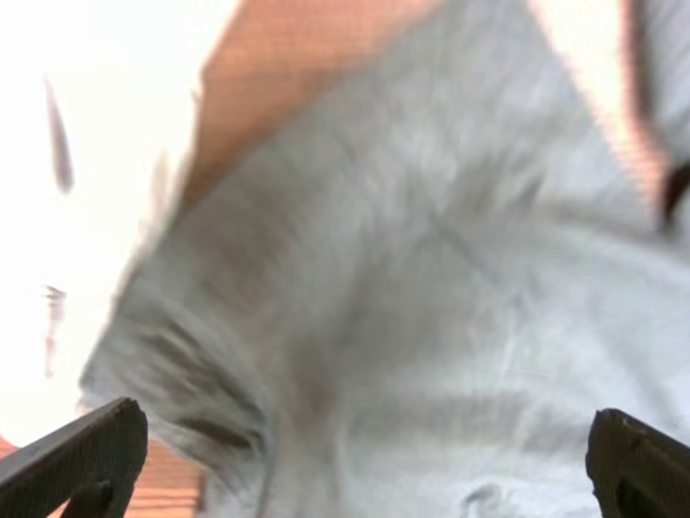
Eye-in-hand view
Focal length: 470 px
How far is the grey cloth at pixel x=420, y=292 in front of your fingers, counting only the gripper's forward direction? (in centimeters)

Approximately 12.1 centimeters

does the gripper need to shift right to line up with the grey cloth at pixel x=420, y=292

Yes

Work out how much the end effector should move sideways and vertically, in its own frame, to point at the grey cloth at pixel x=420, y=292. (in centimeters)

Right: 2.4 centimeters, down: 3.9 centimeters

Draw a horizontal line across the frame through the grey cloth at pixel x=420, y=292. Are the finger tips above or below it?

Below

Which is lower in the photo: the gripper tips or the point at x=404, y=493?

The point at x=404, y=493

